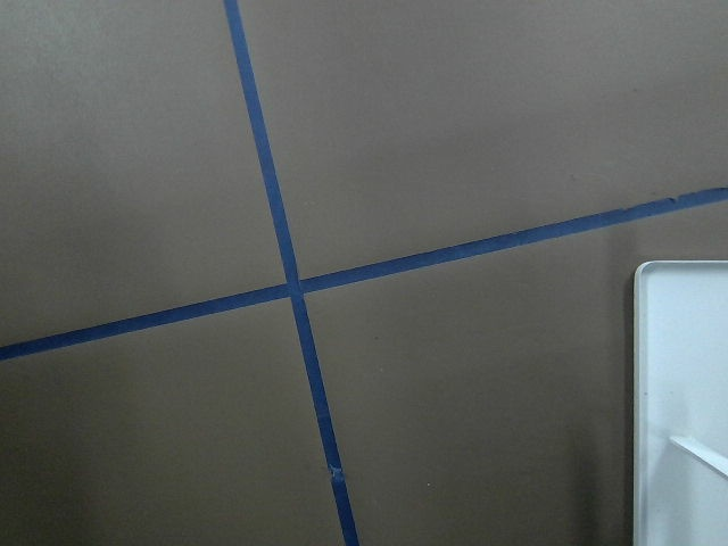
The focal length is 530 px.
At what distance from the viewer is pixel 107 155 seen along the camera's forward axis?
386mm

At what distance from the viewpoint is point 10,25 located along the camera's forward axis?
39.1 centimetres

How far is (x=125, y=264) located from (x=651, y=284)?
36.9cm

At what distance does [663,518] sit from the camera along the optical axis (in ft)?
1.167

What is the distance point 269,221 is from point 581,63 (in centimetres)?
24.1

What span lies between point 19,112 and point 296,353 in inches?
10.75

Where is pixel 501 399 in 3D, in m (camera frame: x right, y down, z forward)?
(0.094, 0.085, 0.365)

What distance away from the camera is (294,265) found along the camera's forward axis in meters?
0.376

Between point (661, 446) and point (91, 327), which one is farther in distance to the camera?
point (91, 327)

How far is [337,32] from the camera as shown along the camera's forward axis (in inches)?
14.64

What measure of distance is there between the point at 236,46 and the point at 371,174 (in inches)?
5.27

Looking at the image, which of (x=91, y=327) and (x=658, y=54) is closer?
(x=658, y=54)

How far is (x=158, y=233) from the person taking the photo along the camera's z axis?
1.259ft

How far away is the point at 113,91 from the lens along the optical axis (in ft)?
1.264

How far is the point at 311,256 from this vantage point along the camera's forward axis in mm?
375

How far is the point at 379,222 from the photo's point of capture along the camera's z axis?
0.371 meters

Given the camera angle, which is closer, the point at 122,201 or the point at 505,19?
the point at 505,19

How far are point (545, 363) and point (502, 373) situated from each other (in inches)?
1.18

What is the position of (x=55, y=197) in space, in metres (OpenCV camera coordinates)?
(-0.228, -0.058, 0.390)

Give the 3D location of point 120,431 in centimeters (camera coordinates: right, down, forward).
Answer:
(-17.9, 11.4, 38.8)

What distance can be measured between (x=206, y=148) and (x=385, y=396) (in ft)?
0.715
